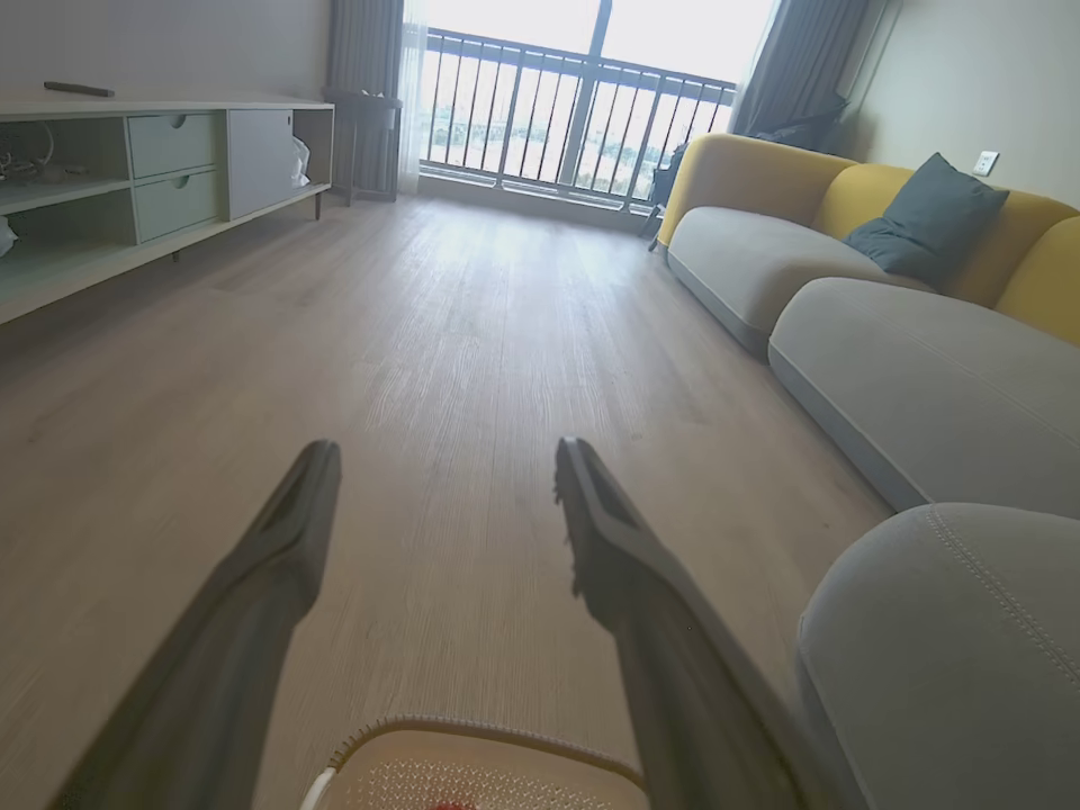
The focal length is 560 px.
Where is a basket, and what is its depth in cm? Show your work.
Pixel: (468, 765)
Opposite edges: (329, 763), (622, 763)
Size in the image = 622 − 329 = 293 px
True size ≈ 23.6 cm
Distance = focal length × true size / size in the image = 560 × 23.6 / 293 = 45.1 cm
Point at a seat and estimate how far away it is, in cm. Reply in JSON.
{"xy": [997, 664], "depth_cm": 41.5}
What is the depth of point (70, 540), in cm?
78.9
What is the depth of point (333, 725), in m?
0.604
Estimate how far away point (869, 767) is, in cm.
50.0
